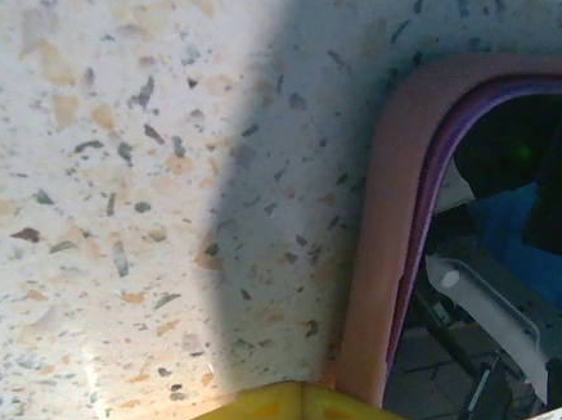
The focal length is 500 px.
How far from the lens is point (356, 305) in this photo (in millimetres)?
79

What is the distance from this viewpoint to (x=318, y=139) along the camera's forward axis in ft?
0.231

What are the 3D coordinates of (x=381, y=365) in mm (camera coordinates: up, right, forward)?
(-24, 16, 77)

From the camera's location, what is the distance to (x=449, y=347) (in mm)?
91

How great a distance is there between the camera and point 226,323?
0.254 ft

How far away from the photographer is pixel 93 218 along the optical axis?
0.203 ft

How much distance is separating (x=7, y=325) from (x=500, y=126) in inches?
3.01

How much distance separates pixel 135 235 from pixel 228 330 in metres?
0.023

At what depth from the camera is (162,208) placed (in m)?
0.065

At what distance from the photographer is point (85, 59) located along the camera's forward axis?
0.179 feet

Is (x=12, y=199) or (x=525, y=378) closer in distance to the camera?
(x=12, y=199)

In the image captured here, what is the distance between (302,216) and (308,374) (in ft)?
0.108

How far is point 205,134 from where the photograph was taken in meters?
0.063

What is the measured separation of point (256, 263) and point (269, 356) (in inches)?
0.75

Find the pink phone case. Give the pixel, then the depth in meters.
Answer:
(378, 242), 0.072 meters

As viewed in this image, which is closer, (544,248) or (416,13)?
(416,13)

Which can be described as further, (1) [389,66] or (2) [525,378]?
(2) [525,378]

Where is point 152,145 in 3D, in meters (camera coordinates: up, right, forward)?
(0.008, -0.016, 0.061)
